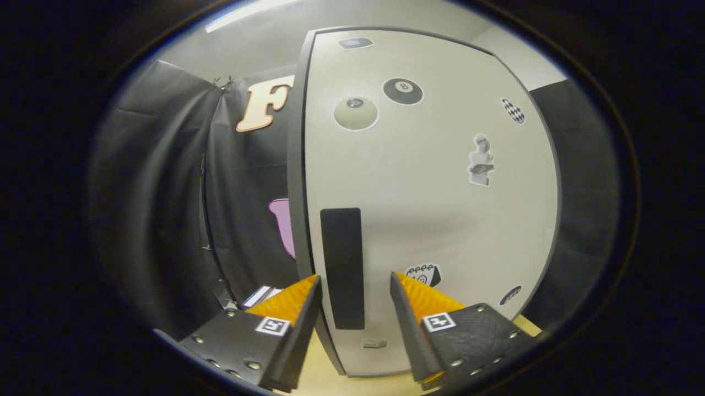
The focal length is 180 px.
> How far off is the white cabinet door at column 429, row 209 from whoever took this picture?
6.4 in.
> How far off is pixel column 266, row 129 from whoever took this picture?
23.6 in.
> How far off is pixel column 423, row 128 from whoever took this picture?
6.1 in.
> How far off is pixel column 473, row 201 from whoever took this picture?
6.3 in.
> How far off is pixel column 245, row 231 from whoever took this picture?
24.2 in.
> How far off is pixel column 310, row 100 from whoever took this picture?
6.1 in.
